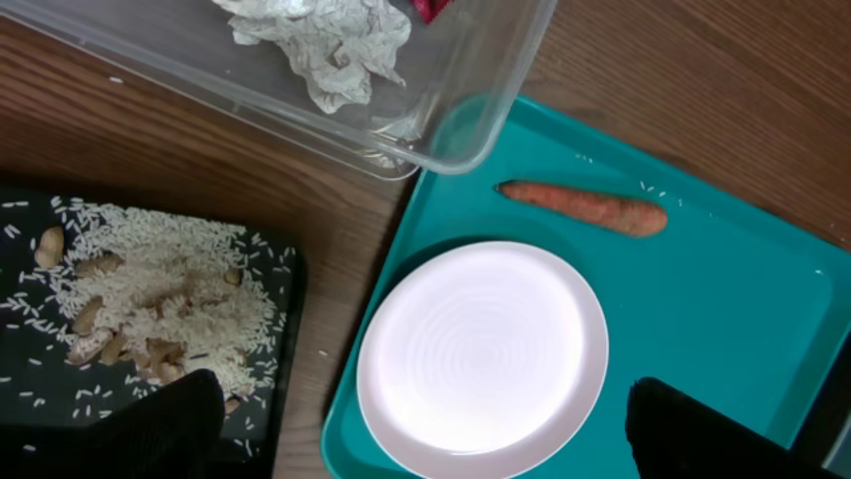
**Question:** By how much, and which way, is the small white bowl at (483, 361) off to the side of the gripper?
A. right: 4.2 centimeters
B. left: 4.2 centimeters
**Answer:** A

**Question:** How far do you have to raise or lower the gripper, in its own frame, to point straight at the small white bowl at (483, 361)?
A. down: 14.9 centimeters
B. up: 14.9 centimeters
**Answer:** A

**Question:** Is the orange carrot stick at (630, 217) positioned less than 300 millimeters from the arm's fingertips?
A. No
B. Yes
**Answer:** B

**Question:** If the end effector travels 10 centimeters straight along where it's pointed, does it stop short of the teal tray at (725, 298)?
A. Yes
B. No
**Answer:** A

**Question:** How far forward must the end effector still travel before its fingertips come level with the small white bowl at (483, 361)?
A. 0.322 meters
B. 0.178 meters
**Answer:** B

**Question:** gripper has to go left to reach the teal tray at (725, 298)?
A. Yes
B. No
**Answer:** B

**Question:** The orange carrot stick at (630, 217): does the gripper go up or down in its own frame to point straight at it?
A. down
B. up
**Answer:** A

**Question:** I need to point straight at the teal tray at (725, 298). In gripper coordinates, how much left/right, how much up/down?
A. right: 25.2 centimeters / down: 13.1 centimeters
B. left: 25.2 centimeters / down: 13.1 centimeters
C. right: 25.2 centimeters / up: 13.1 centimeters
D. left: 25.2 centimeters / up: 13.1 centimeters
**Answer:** A

